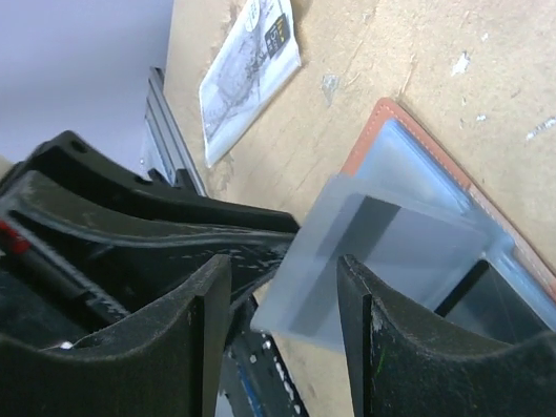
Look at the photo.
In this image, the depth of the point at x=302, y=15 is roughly 10 in.
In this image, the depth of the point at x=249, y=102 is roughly 12 in.
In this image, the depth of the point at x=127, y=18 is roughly 20 in.
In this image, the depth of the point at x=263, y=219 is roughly 8 in.
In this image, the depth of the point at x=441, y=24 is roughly 6 in.
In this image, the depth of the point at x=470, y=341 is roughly 3 in.
